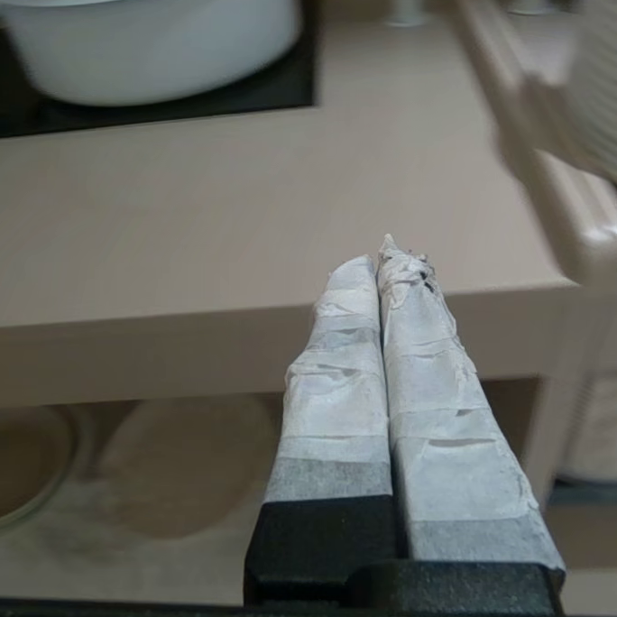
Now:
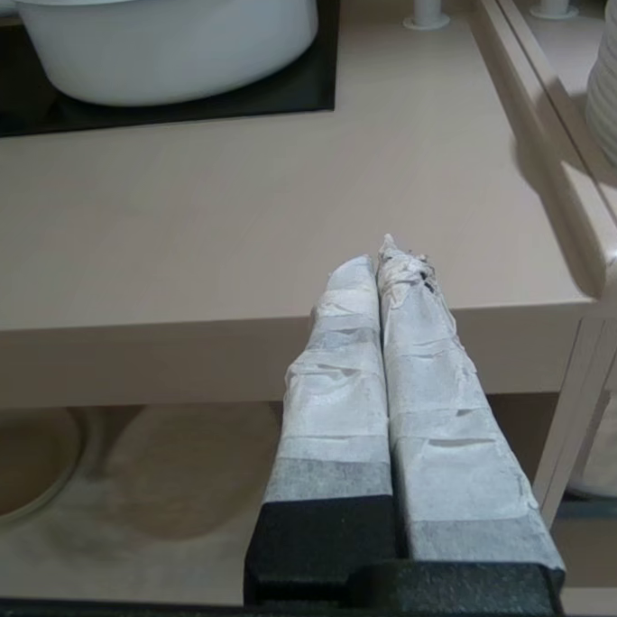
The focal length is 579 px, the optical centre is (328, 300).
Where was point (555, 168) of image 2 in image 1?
[535, 156]
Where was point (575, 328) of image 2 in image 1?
[558, 312]
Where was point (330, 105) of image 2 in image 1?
[314, 102]
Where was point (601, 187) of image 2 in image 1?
[581, 174]
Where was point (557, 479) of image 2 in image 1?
[546, 466]
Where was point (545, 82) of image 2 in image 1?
[525, 74]
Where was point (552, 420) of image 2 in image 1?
[537, 406]
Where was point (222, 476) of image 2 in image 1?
[215, 474]
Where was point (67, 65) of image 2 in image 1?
[52, 66]
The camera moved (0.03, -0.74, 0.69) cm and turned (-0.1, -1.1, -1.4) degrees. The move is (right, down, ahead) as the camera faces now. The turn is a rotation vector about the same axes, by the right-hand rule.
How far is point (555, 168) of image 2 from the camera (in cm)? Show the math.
Same point in image 1: (535, 156)
Lens distortion: small
Without the rotation = (535, 156) rotated by (0.1, 1.1, 1.4) degrees = (551, 159)
Shift in y = 159 - 168 = -9 px, too small to triangulate
Estimated depth ≈ 40.2 cm
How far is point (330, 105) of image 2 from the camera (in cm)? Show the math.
Same point in image 1: (314, 102)
Lens distortion: small
Without the rotation = (314, 102) rotated by (0.1, 1.1, 1.4) degrees = (330, 101)
Shift in y = 101 - 105 = -4 px, too small to triangulate
Estimated depth ≈ 53.8 cm
